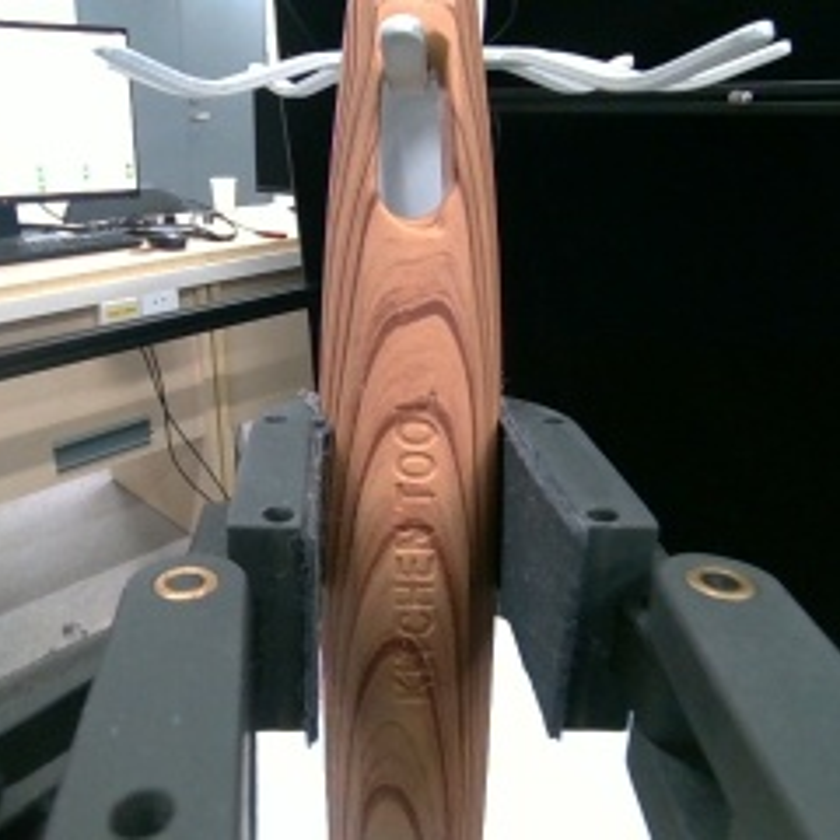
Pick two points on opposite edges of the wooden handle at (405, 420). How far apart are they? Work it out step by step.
Physical span: about 2.1 cm
Endpoints: (334, 420), (495, 420)
Apparent span = 495 - 334 = 161 px
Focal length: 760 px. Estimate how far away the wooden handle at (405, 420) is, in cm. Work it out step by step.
Distance from the camera = focal length * physical span / apparent span = 760 * 2.1 / 161 = 9.9 cm
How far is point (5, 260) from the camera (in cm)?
144.2
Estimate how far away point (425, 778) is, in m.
0.100
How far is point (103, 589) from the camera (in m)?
1.644
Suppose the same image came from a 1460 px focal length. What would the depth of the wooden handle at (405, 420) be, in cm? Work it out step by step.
Distance from the camera = focal length * physical span / apparent span = 1460 * 2.1 / 161 = 19.0 cm
